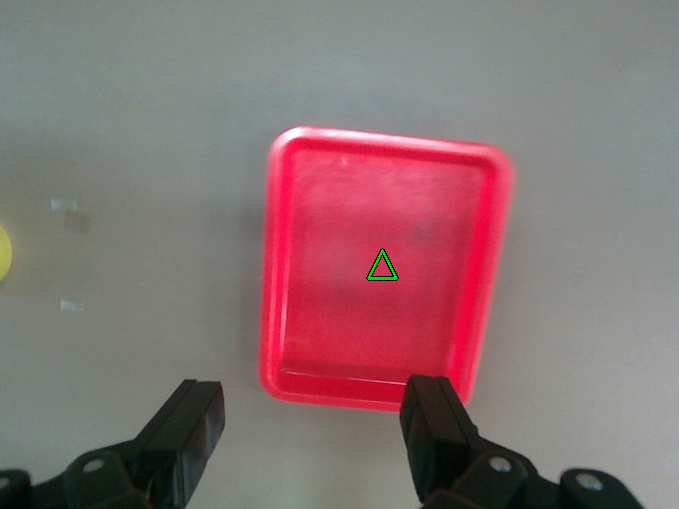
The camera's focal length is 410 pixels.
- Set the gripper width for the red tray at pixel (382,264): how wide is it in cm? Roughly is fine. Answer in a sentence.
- To fit around the red tray at pixel (382,264), the fingers should spread 27 centimeters.
